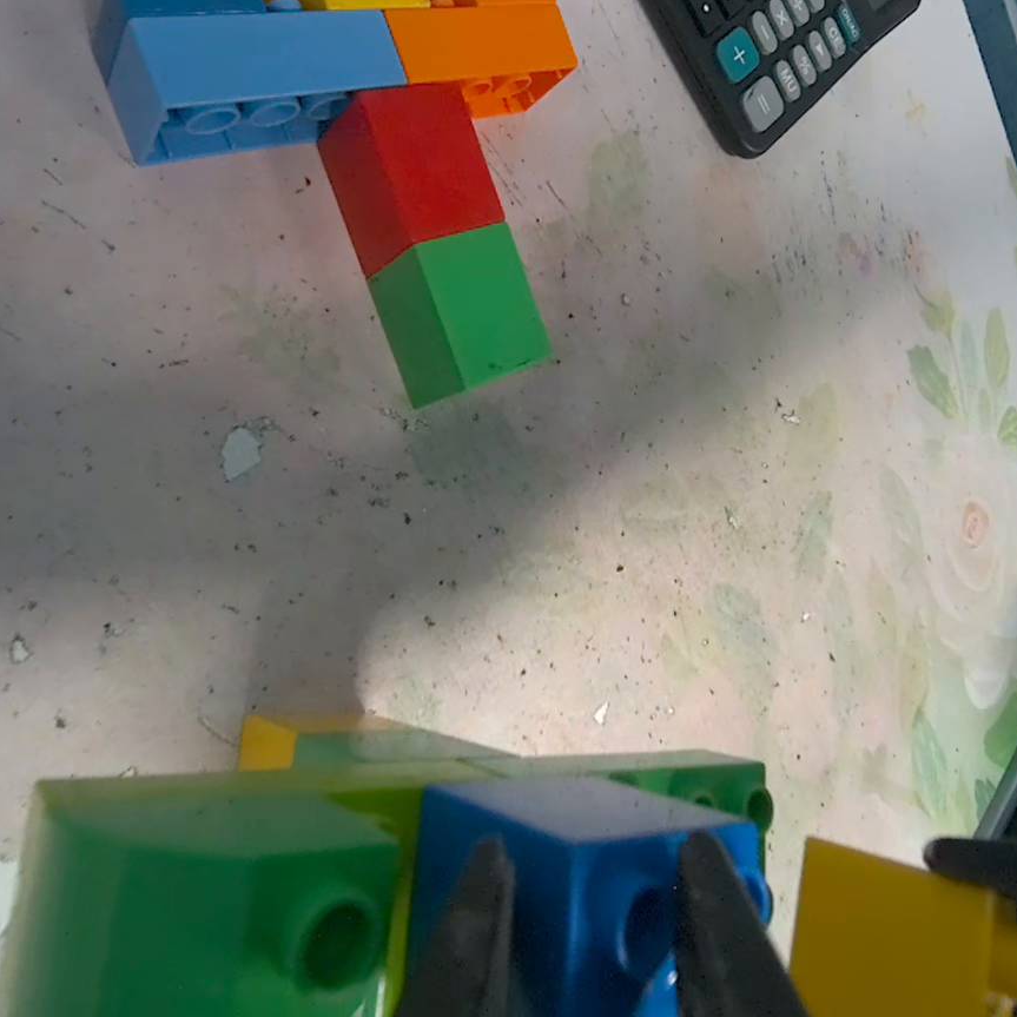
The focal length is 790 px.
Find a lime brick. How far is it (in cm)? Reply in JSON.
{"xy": [467, 335], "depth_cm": 21.0}
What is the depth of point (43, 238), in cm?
18.1
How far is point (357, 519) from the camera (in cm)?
21.7
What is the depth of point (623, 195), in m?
0.298
